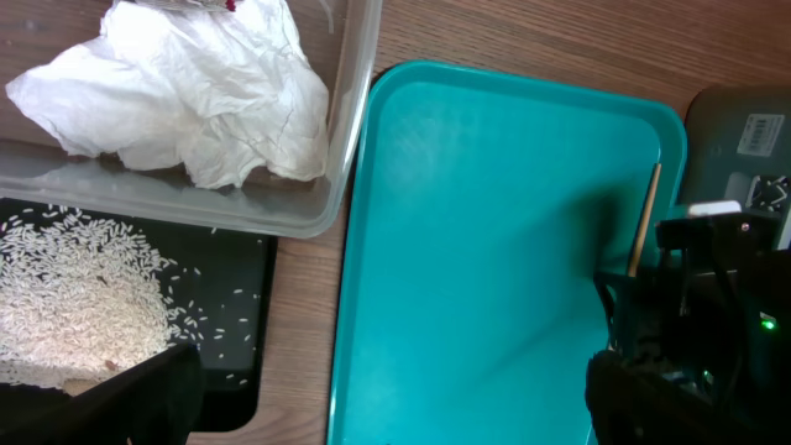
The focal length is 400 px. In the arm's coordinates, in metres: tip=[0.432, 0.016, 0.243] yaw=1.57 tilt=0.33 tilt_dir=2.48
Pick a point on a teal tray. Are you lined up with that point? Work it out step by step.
Teal tray: at (507, 161)
Where the gripper would land: (333, 207)
Offset right in the image ≈ 0.150 m
Offset up in the image ≈ 0.038 m
Image right, in the arm's axes = (cos(yaw), sin(yaw)) = (cos(1.57), sin(1.57)) = (0.001, 1.000)
Image up, in the arm's axes = (-sin(yaw), cos(yaw)) = (-1.000, 0.001)
Move = offset right · image right + offset up · image up = 0.150 · (0.001, 1.000) + 0.038 · (-1.000, 0.001) = (-0.038, 0.150) m
New position = tip + move = (0.432, 0.016) + (-0.038, 0.150) = (0.394, 0.166) m
Distance to move = √((-0.038)² + 0.150²) = 0.155 m
Lined up (within 0.02 m)? 0.155 ≥ 0.02, so no
